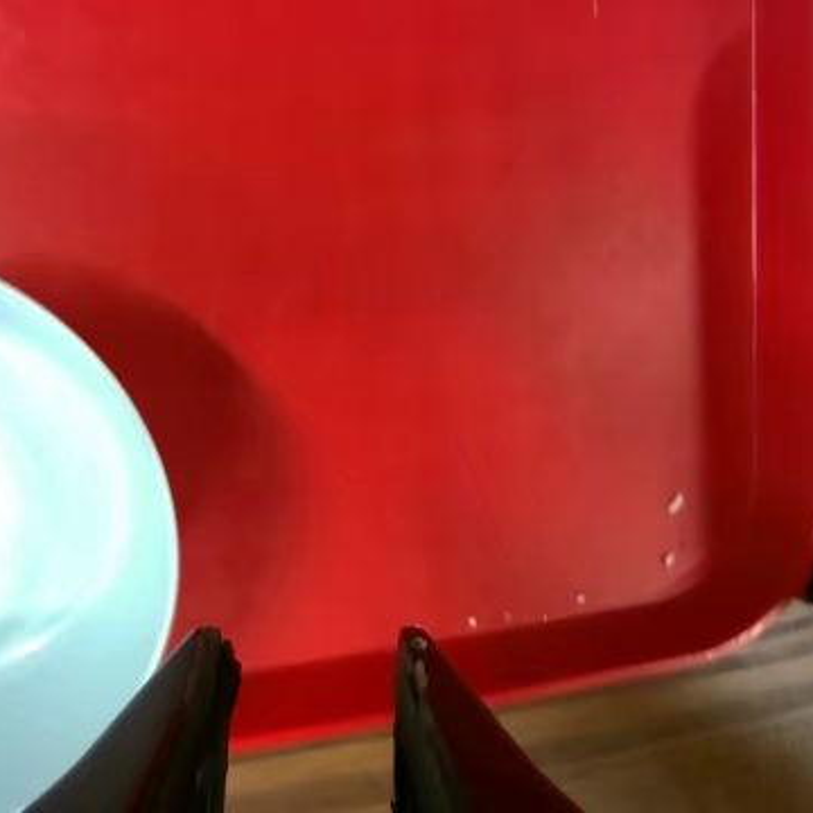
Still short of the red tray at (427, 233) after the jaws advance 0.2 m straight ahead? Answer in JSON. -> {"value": false}
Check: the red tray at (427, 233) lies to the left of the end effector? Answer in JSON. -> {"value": false}
